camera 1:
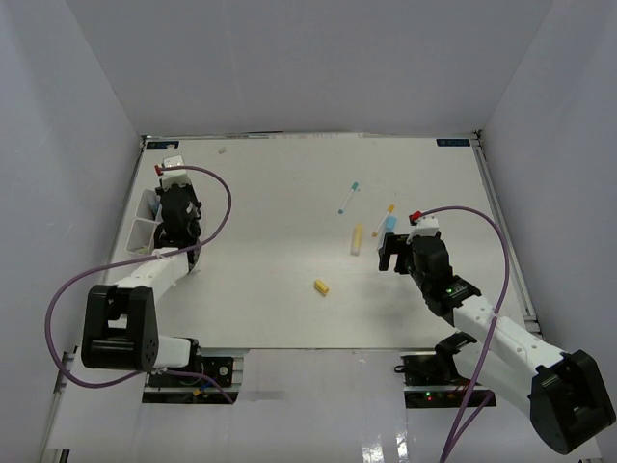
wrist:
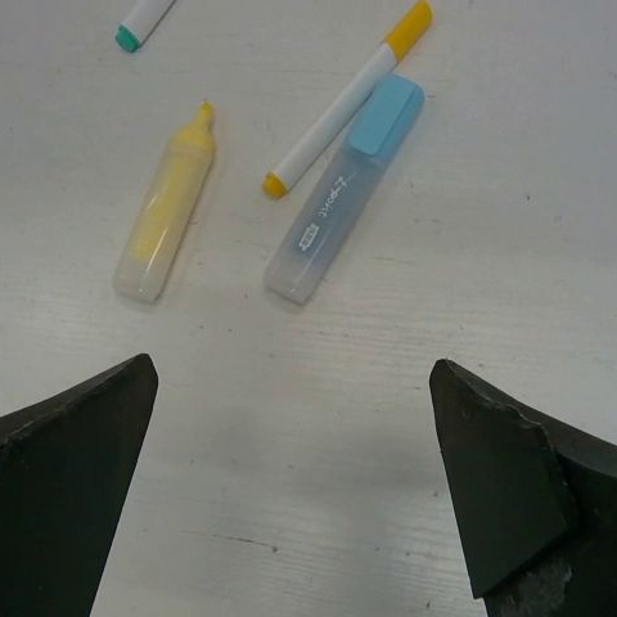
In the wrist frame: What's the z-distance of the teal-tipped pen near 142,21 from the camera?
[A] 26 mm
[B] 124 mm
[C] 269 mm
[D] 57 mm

C

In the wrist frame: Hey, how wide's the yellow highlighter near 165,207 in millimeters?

23 mm

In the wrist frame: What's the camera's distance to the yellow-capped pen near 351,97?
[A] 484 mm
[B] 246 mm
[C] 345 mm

B

